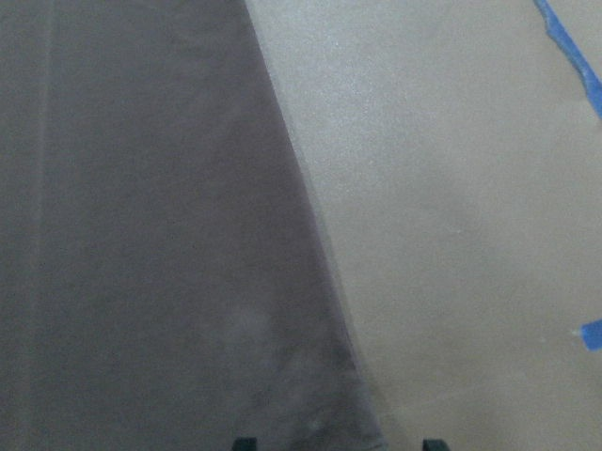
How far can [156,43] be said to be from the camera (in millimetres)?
243

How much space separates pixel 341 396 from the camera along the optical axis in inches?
6.73

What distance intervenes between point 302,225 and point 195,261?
0.168 feet

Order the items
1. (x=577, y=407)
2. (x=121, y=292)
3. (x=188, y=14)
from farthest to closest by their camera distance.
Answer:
(x=188, y=14) → (x=121, y=292) → (x=577, y=407)

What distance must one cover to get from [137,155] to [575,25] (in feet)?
0.763

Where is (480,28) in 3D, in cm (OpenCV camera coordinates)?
(9.3, -10.2, 22.7)

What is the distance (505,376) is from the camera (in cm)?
16.8

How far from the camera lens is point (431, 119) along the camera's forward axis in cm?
21.0

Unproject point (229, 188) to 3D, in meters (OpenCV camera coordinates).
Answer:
(-0.034, -0.017, 0.208)

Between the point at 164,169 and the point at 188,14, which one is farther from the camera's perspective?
the point at 188,14

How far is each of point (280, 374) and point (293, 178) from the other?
88 mm

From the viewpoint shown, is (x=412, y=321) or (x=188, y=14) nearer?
(x=412, y=321)

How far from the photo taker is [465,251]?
18.7cm

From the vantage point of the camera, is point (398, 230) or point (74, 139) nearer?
point (398, 230)

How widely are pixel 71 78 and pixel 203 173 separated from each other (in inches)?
4.00

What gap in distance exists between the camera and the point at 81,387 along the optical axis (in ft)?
0.595

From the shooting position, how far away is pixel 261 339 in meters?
0.181

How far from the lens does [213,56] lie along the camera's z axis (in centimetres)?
23.6

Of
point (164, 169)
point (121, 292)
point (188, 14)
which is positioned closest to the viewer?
point (121, 292)

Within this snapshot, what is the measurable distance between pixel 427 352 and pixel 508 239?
61 millimetres

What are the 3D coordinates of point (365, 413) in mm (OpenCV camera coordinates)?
(24, 74, 168)

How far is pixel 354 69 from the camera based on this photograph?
0.739 feet

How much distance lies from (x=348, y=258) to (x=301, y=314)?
31mm
